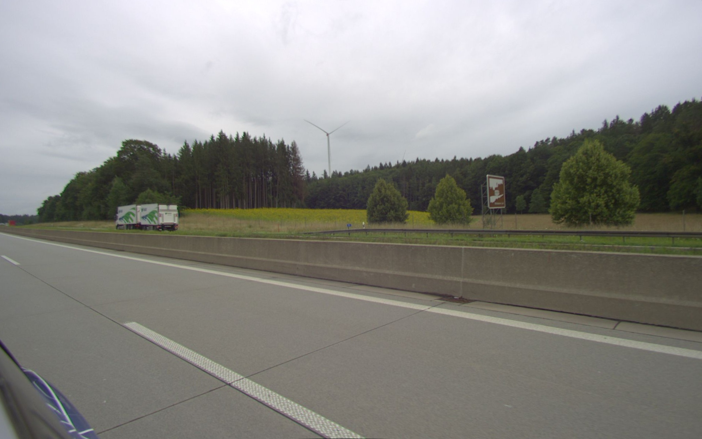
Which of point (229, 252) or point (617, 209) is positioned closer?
point (229, 252)

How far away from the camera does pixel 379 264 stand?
8.51 m

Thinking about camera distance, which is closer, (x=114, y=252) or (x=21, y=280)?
(x=21, y=280)

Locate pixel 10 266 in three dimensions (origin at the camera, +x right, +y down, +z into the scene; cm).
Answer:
(-1251, 174, 1363)

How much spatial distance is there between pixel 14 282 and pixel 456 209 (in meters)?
35.3

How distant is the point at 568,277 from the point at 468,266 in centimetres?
170

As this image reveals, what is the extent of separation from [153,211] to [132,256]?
35.7 metres

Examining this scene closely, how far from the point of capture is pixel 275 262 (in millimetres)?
11096

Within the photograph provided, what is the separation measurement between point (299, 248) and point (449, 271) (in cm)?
463

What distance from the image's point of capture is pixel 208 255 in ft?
45.8

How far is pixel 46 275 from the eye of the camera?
11.0m

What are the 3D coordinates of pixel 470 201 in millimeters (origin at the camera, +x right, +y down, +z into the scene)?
(13855, -1856, 40389)

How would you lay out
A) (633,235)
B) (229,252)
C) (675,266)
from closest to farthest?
(675,266), (229,252), (633,235)

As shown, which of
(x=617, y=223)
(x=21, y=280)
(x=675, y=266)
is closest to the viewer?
(x=675, y=266)

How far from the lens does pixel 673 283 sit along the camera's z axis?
5.08 m

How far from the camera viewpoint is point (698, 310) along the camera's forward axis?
192 inches

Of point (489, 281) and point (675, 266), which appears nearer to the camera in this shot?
point (675, 266)

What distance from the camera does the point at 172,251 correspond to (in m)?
16.1

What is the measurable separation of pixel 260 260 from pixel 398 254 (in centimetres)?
526

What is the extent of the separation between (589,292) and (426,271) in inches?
113

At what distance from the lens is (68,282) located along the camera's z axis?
31.4ft

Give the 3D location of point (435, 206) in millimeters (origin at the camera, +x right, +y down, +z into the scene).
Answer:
(9726, -1265, 39457)

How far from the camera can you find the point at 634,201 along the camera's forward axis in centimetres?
2881
